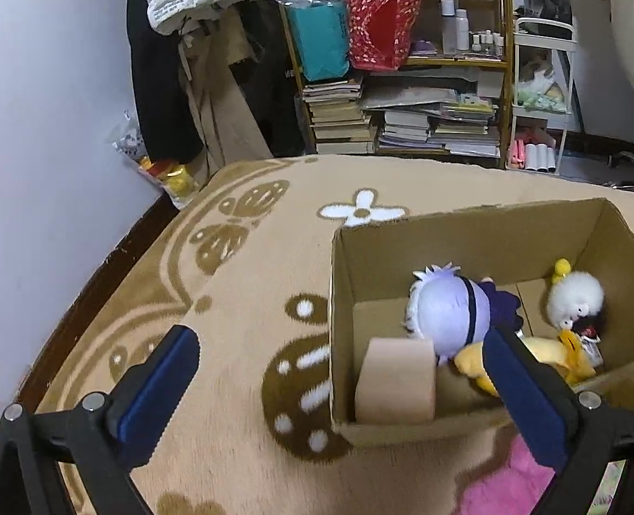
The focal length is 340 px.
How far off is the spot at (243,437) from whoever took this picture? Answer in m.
0.26 metres, roughly.
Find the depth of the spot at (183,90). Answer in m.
Roughly 0.90 metres.
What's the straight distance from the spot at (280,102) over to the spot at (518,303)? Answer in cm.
It's about 109 centimetres.
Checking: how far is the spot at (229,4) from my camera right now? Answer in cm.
74 centimetres from the camera.
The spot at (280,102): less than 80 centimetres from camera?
No
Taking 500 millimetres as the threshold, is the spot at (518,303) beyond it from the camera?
No
